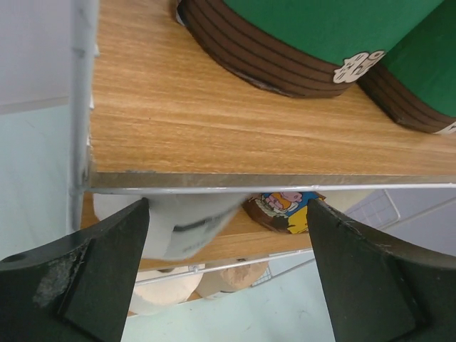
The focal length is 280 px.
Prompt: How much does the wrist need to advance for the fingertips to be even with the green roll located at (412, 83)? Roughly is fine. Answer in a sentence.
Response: In the pointing direction, the distance still to close between the jaws and the green roll located at (412, 83) is 6 centimeters.

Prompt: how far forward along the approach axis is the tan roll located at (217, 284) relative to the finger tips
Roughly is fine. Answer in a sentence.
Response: In the pointing direction, the distance still to close between the jaws and the tan roll located at (217, 284) is 5 centimeters.

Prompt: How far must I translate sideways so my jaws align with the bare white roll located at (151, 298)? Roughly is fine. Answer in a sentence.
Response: In the left-right direction, the bare white roll located at (151, 298) is displaced from the claw by 9 centimeters left.

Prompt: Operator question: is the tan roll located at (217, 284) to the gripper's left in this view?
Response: yes

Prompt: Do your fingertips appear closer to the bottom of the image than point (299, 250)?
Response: No.

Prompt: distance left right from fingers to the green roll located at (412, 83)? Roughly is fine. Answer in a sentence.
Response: To line the gripper up with the green roll located at (412, 83), it needs to move 11 centimeters right.

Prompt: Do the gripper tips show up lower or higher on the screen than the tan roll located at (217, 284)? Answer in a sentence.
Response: In the photo, the gripper tips appear higher than the tan roll located at (217, 284).

